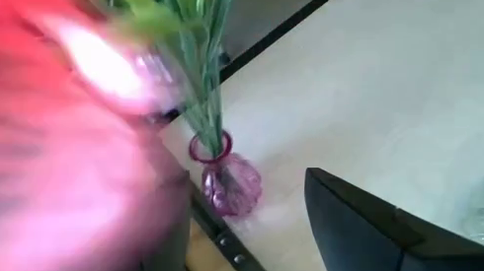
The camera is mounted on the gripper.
Query: how far ahead along the gripper direction is the pink vase at pixel x=235, y=202
Result: 17.5 centimetres
